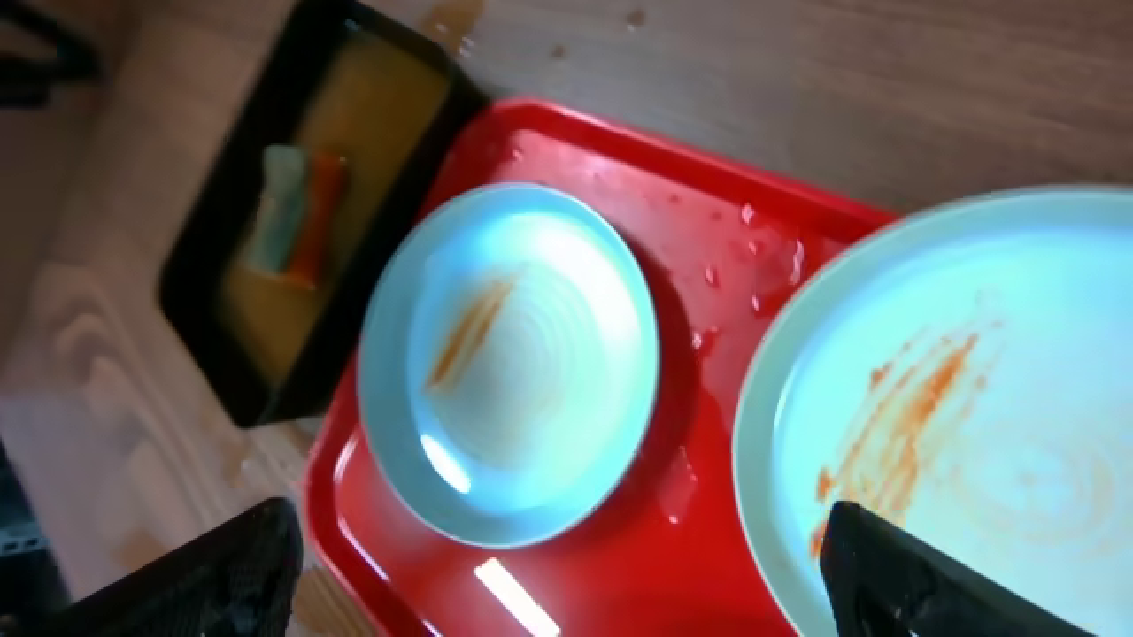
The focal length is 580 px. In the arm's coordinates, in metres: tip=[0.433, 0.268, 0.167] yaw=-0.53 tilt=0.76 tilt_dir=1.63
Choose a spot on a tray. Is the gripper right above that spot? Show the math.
Tray: at (709, 515)
Spot straight below the gripper: (740, 468)
Error right in the image ≈ -0.019 m
Error up in the image ≈ -0.023 m
Image right, in the arm's axes = (cos(yaw), sin(yaw)) = (cos(-0.53), sin(-0.53)) = (0.863, -0.506)
Image up, in the arm's axes = (-sin(yaw), cos(yaw)) = (0.506, 0.863)
Move = error right · image right + error up · image up = -0.019 · (0.863, -0.506) + (-0.023) · (0.506, 0.863) = (-0.028, -0.010) m
Goal = tip + move = (0.433, 0.268) + (-0.028, -0.010) = (0.405, 0.258) m
Length of the move = √((-0.028)² + (-0.010)²) = 0.030 m
Lined up (within 0.02 m)? 0.030 ≥ 0.02, so no
